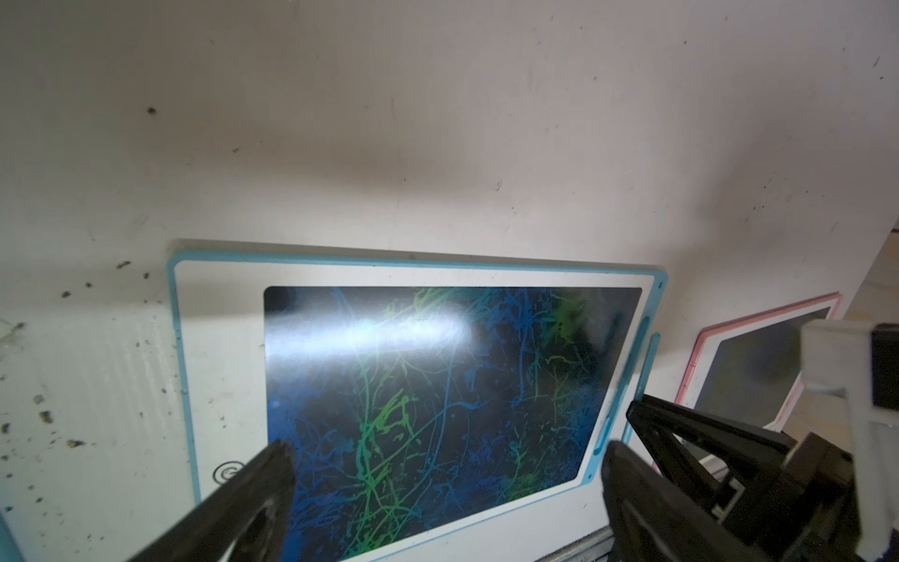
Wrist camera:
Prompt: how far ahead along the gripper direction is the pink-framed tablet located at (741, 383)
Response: roughly 20.8 centimetres

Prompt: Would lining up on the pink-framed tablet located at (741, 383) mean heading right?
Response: yes

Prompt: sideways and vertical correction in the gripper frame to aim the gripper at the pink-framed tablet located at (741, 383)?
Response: right by 33.7 centimetres and down by 17.3 centimetres

